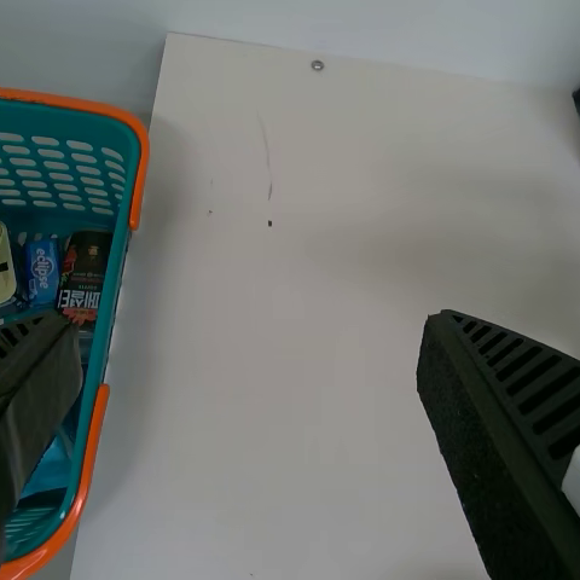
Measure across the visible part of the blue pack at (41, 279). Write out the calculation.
Physical size ~ 7.7 cm
Endpoints: (41, 239), (41, 305)
Size in the image = 305 - 239 = 66 px
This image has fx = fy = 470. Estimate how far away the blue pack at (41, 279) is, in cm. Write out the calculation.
Distance from the camera = focal length * physical size / size in the image = 470 * 7.7 / 66 = 54.8 cm
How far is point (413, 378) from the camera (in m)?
0.424
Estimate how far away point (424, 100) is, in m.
0.533
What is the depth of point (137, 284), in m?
0.420
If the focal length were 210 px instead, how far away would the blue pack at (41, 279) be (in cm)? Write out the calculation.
Distance from the camera = focal length * physical size / size in the image = 210 * 7.7 / 66 = 24.5 cm
